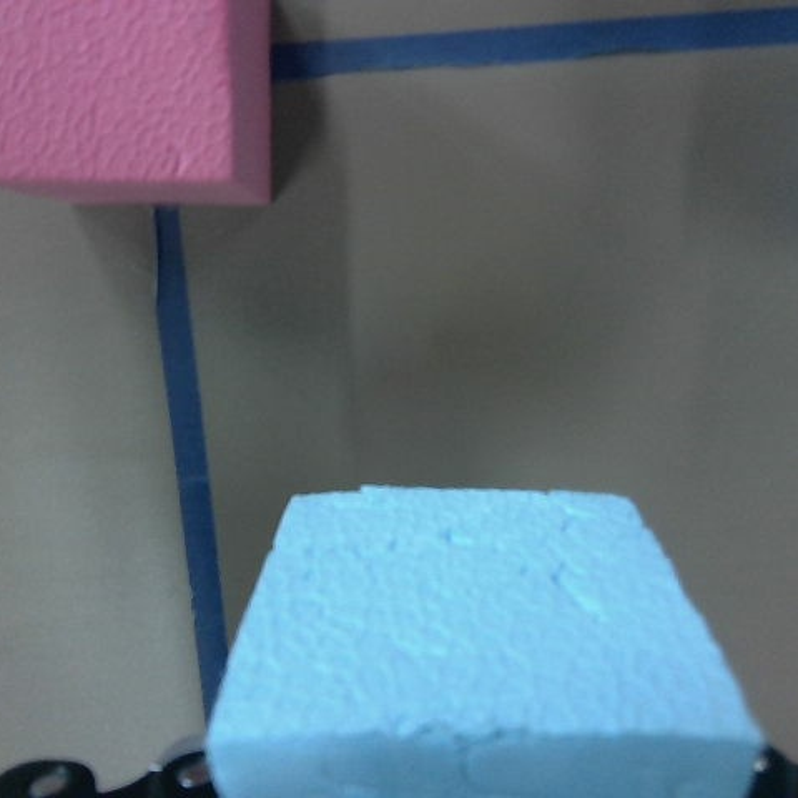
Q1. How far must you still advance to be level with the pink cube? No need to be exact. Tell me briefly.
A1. The pink cube is 4 centimetres ahead.

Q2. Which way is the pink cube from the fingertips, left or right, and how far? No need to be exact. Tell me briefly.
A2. Something like 8 centimetres to the left.

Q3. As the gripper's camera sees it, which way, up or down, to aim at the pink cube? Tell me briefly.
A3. Move up in the image.

